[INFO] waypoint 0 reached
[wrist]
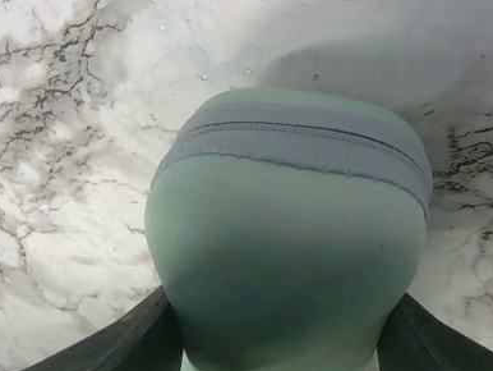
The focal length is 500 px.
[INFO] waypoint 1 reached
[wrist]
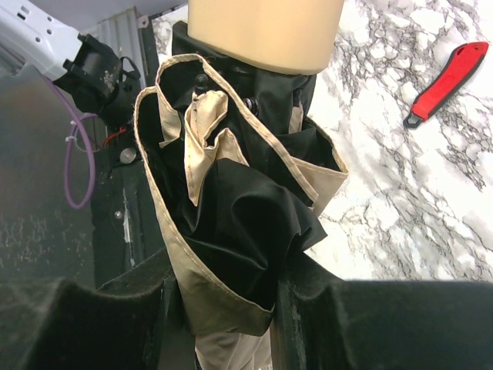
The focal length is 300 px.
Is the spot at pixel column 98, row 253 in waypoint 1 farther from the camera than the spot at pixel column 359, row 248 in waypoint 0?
yes
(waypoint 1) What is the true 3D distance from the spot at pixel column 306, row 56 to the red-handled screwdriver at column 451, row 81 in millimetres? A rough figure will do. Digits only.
426
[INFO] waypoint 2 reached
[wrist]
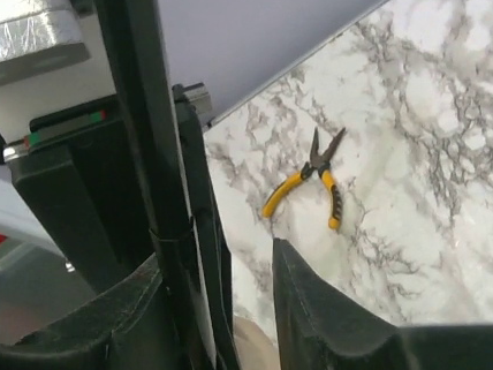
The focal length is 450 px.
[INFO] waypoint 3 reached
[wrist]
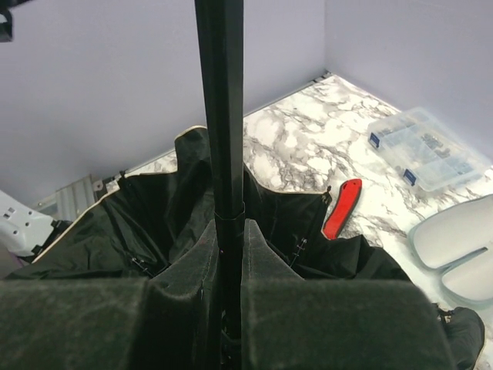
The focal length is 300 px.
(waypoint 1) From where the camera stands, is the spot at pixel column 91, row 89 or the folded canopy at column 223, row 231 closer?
folded canopy at column 223, row 231
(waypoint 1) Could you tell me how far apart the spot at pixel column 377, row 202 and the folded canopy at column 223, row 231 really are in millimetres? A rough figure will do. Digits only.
353
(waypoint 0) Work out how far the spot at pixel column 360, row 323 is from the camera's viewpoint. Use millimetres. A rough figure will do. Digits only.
119
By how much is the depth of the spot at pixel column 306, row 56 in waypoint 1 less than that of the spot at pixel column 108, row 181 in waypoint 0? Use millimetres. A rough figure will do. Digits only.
124
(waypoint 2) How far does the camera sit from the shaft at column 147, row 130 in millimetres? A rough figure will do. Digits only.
81
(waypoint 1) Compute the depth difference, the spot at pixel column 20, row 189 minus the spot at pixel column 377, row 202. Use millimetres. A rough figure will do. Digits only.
152
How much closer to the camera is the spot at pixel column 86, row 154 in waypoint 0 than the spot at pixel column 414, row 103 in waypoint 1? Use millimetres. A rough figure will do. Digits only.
208
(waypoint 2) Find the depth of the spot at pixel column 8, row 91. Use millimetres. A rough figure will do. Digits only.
151
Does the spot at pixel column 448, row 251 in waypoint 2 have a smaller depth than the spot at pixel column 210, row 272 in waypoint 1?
no
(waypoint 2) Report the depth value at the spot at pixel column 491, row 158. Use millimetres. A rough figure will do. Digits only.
495
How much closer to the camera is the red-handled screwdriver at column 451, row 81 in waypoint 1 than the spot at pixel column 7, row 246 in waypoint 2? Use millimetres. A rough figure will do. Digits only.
557
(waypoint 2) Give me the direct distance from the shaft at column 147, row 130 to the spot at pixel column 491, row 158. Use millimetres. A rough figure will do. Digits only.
505
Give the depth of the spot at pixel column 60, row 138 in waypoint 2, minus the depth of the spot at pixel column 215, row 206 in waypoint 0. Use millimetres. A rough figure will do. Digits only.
51
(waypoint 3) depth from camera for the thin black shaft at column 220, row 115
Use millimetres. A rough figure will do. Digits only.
67
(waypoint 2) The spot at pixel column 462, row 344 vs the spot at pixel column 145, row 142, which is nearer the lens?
spot at pixel column 462, row 344
